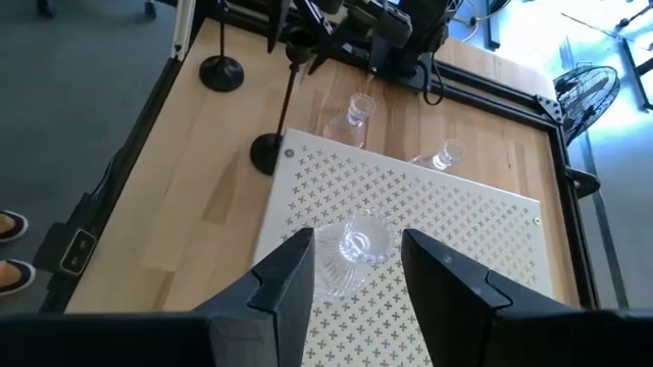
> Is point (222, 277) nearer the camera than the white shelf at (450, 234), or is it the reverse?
white shelf at (450, 234)
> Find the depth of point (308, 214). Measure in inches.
12.3
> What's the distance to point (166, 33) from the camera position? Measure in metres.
1.534
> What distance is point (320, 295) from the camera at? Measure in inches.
11.0
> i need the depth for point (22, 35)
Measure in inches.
52.7
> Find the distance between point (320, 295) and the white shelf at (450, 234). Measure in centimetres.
15.7
